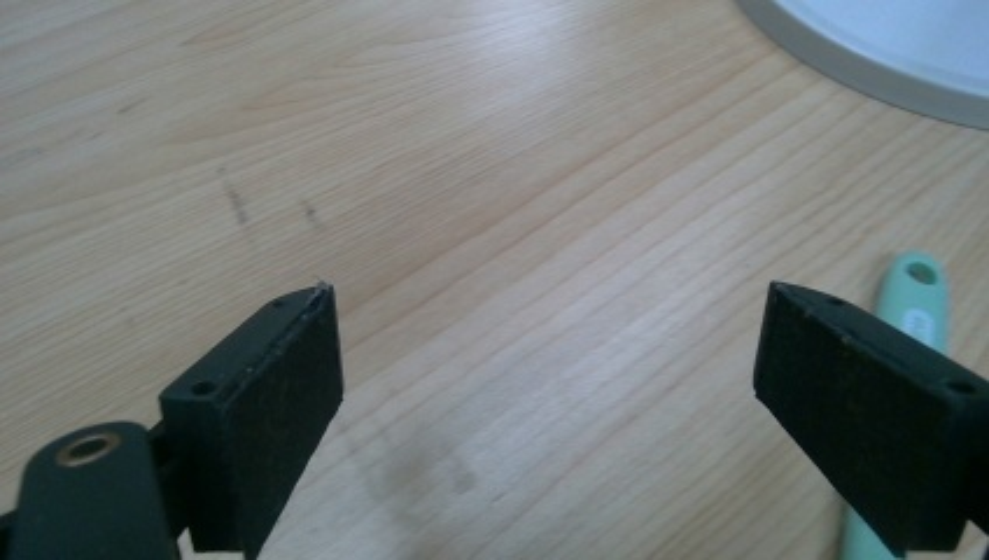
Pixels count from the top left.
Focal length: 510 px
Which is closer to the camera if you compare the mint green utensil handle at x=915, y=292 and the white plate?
The mint green utensil handle.
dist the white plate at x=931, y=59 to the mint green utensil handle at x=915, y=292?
Approx. 10.1 centimetres.
